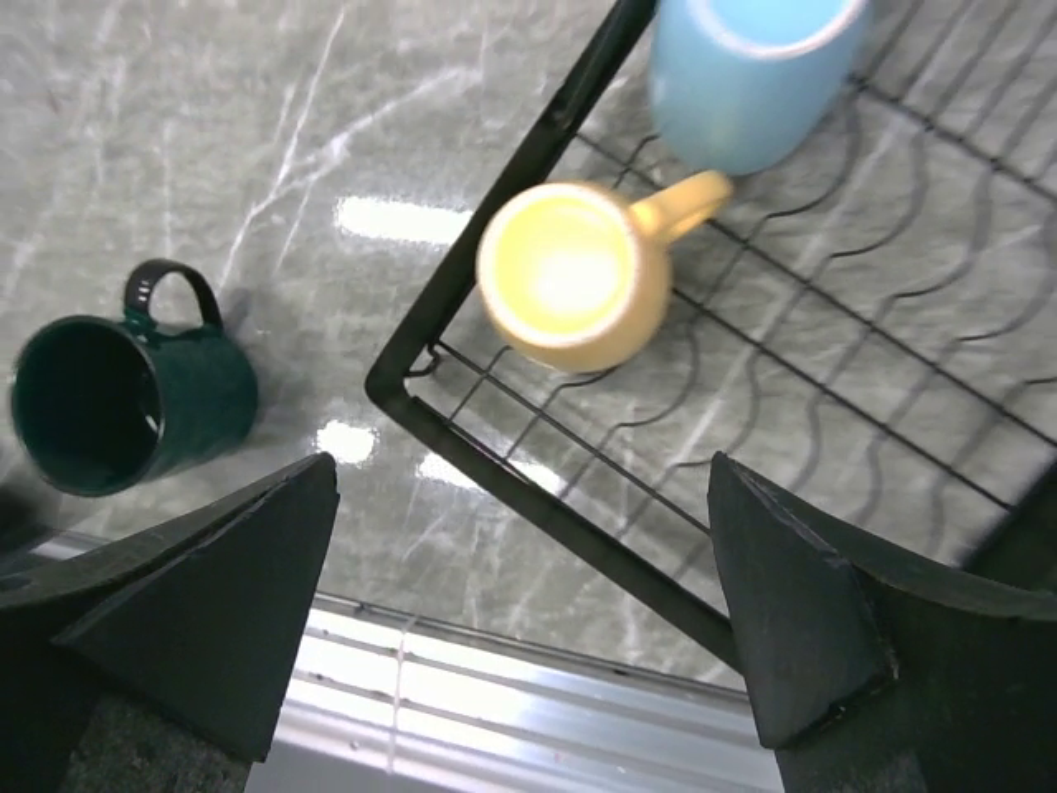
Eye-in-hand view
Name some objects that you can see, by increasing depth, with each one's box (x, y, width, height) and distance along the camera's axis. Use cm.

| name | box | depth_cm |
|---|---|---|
| yellow mug | [476, 172, 256, 201] | 22.2 |
| light blue mug | [649, 0, 221, 175] | 22.2 |
| black wire dish rack | [367, 0, 690, 669] | 32.6 |
| dark green mug | [12, 259, 246, 237] | 35.9 |

